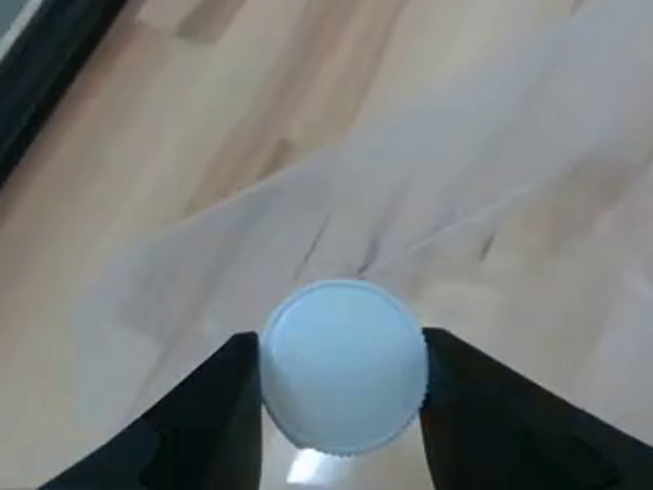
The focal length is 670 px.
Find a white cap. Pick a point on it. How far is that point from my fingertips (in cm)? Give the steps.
Where the fingertips would meet: pixel (338, 362), depth ≈ 11.0 cm
White cap: pixel (342, 363), depth ≈ 9.9 cm
Ahead = object depth − fingertip depth = 9.9 − 11.0 = -1.1 cm
Right of the fingertips ≈ 0.0 cm
Down from the fingertips ≈ -0.2 cm
Straight-line distance = √(ahead² + right² + down²) = √((-1.1)² + 0.0² + (-0.2)²) = 1.1 cm
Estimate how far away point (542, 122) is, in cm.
24.5
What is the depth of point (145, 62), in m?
0.28
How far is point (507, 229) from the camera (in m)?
0.23
